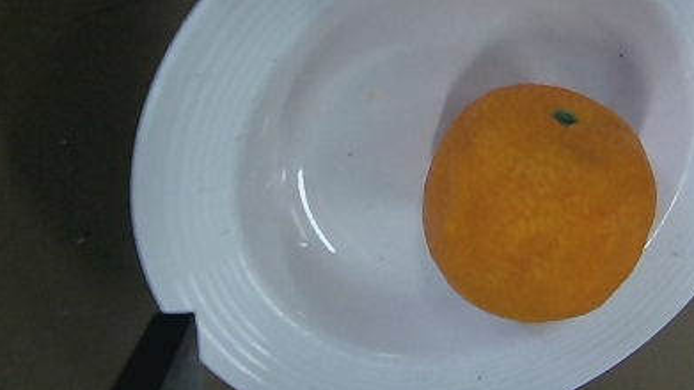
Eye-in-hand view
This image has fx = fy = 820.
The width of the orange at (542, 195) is 7.0 cm.
